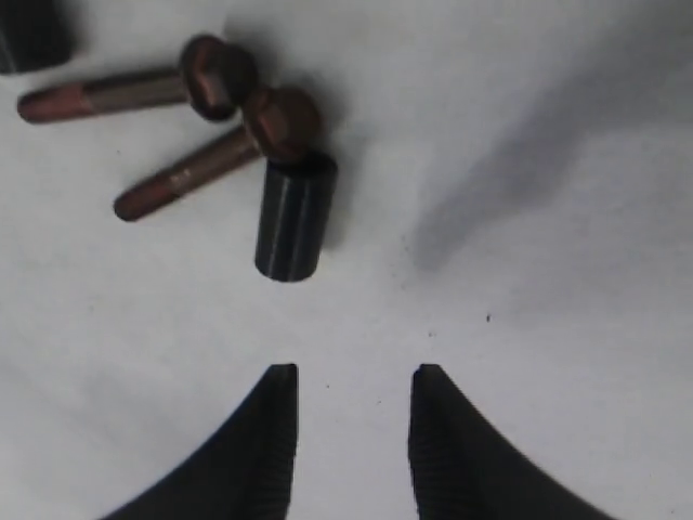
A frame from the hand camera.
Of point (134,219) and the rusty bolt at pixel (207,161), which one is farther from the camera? point (134,219)
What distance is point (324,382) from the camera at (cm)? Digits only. 18.3
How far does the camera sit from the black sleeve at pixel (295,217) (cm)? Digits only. 13.0
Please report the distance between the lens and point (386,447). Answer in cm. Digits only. 19.0
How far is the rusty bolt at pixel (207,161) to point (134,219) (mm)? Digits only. 39
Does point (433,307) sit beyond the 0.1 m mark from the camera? Yes
